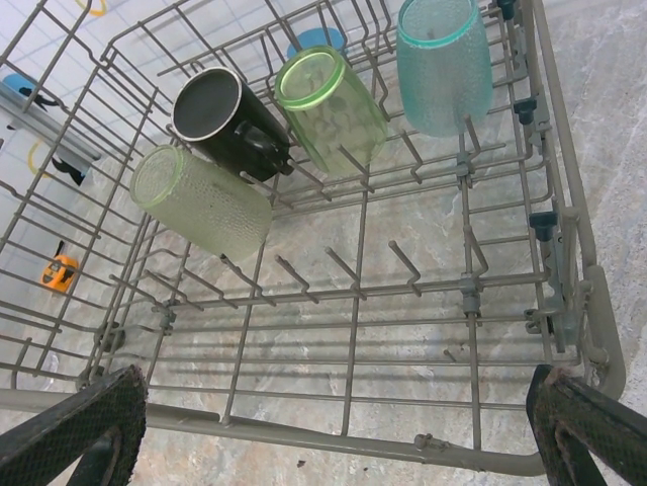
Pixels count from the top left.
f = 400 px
Q1. Would the black mug remain out of reach after the fingertips travel 73cm straight toward it?
Options: No | Yes
A1. No

Q2. Keeping the dish rack at pixel x=421, y=354 where it is, which way must the black mug be moved to reach it, right or left?
Options: left | right
A2. right

Q3. Should the teal tumbler at pixel x=443, y=51 go left or right, in this view, to end up in line with the gripper?
Options: left | right
A3. left

Q4. Where is the dish rack at pixel x=421, y=354 relative to the pale frosted tumbler at pixel x=198, y=199 in the image, left or right?
Options: left | right
A4. right

Q5. Would a 50cm advance of the gripper push its fingertips past the spot where they're even with the teal tumbler at pixel x=443, y=51?
Options: Yes | No
A5. Yes

Q6. Taking the dish rack at pixel x=421, y=354 as the starting point, is the black mug up or down in the frame?
Options: up | down
A6. up

Q7. As seen in the frame, should the pale frosted tumbler at pixel x=198, y=199 be carried up or down to reach the teal tumbler at pixel x=443, y=51?
Options: up | down
A7. up

